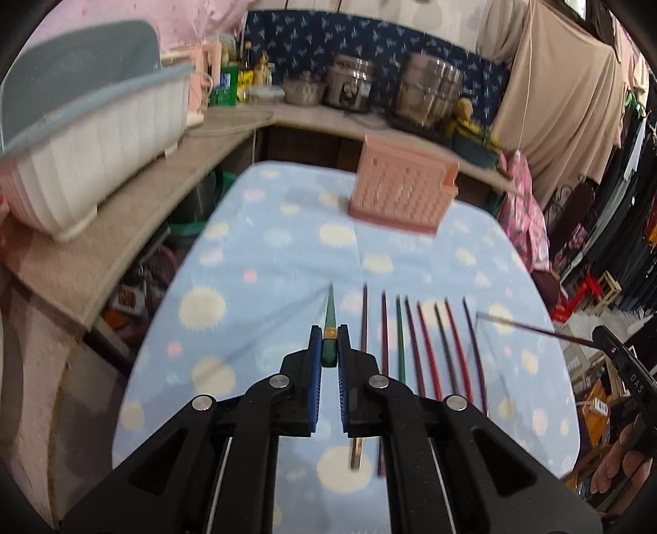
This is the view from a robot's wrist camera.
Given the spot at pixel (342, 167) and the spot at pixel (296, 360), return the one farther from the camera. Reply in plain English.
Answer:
Of the spot at pixel (342, 167) and the spot at pixel (296, 360), the more remote from the camera is the spot at pixel (342, 167).
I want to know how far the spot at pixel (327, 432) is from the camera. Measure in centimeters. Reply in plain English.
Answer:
The z-distance from the camera to the spot at pixel (327, 432) is 21.5 cm.
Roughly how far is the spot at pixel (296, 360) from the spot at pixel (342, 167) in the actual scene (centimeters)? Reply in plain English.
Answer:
The 3D distance between the spot at pixel (296, 360) and the spot at pixel (342, 167) comes to 96.8 cm.
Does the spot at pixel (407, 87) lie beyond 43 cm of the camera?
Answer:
Yep.
